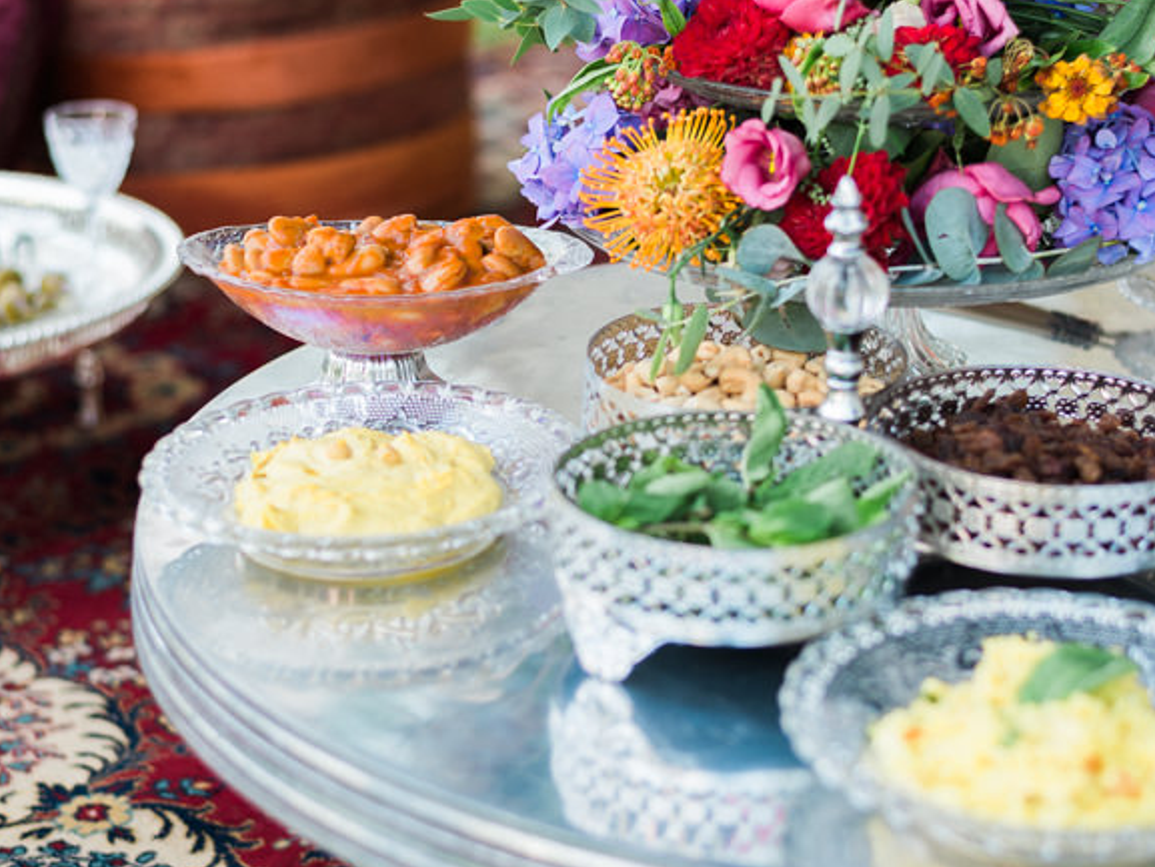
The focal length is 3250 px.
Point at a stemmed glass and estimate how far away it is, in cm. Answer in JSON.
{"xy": [91, 145], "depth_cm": 245.4}
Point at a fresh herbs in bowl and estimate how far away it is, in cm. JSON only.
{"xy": [749, 493], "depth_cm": 145.2}
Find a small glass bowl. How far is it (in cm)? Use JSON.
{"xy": [329, 409], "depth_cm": 165.9}
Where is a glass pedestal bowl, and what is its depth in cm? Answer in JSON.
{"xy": [375, 319], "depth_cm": 164.9}
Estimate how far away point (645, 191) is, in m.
1.55
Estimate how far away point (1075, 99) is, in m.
1.57
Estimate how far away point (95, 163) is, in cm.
246.4
